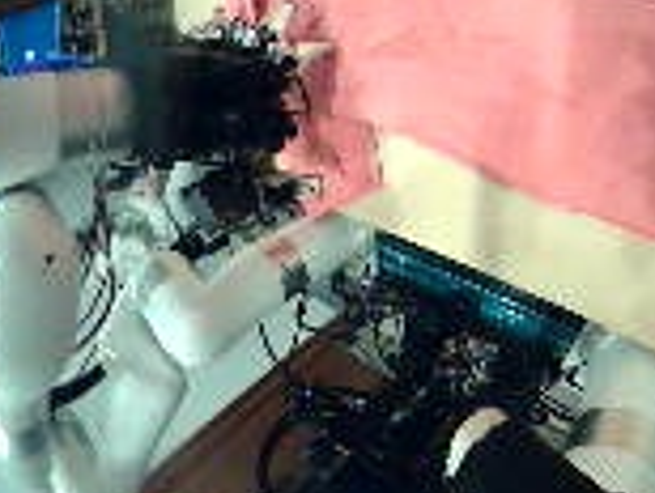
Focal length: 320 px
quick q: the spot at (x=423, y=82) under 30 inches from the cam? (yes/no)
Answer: yes
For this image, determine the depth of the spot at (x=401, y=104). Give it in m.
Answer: roughly 0.295 metres
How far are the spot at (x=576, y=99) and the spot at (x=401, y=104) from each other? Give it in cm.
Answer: roughly 16.1 centimetres
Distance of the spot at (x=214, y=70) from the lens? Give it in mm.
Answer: roughly 240 millimetres
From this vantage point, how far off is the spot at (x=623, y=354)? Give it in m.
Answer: roughly 0.218 metres
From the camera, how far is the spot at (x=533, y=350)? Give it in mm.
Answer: roughly 356 millimetres
